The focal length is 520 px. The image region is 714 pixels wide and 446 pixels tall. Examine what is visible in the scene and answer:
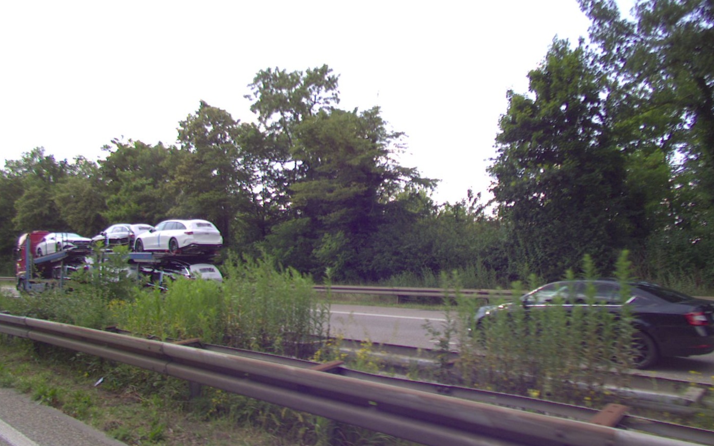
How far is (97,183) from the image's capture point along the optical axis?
46.4 m

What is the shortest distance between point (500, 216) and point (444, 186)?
368cm

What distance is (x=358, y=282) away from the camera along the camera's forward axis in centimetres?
2644

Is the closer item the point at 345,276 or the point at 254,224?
the point at 345,276

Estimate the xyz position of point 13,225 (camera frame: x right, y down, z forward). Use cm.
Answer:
(-3942, 37, 6017)

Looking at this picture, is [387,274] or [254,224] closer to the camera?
[387,274]

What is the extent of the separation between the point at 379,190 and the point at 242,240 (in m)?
7.52

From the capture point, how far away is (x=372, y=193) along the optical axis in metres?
26.6

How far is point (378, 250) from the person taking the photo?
84.7 feet

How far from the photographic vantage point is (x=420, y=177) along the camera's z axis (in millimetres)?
27051

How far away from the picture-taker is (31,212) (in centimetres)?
5125

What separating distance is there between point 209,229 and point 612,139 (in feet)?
54.1

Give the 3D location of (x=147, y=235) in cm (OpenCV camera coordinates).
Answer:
(-924, 56, 2301)

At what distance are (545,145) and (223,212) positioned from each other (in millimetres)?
24168

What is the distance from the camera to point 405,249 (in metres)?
23.7

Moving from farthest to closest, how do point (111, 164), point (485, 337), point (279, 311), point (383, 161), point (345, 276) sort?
point (111, 164) > point (345, 276) > point (383, 161) > point (485, 337) > point (279, 311)

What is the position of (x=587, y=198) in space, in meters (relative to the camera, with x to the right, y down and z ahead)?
(9.07, -0.94, 20.21)

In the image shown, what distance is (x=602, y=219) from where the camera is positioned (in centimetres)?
1876

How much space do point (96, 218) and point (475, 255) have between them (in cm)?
3492

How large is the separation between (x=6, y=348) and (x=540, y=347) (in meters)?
9.90

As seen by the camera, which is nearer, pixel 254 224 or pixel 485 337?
pixel 485 337

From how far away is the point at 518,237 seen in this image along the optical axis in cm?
2064

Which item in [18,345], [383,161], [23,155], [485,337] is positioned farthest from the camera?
[23,155]
